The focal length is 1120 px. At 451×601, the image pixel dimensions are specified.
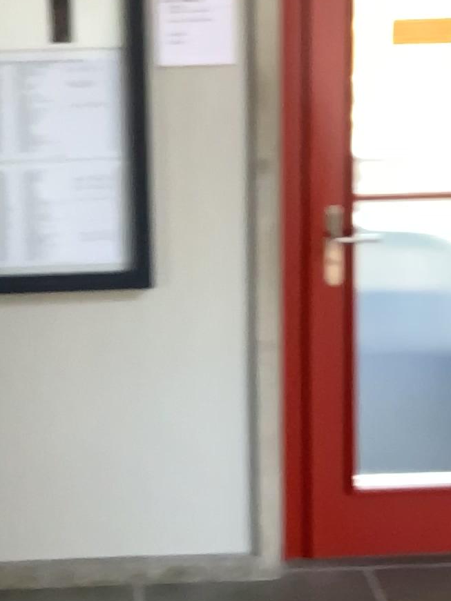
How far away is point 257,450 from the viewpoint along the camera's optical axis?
3.34 meters

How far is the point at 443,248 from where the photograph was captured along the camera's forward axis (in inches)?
128

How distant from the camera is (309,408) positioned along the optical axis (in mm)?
3372

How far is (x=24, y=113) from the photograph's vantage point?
2982 mm

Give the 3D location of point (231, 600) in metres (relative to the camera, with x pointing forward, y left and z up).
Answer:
(3.24, -0.01, -0.84)

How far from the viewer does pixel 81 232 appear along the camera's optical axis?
311cm

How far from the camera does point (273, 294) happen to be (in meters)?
3.24

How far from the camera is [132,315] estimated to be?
3.17 m

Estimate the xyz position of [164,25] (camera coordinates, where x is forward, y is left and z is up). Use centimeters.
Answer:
(295, 16, 74)

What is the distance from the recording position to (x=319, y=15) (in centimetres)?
308

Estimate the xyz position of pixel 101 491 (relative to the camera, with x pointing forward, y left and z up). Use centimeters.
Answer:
(329, 36, -55)

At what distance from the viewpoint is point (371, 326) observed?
331 cm
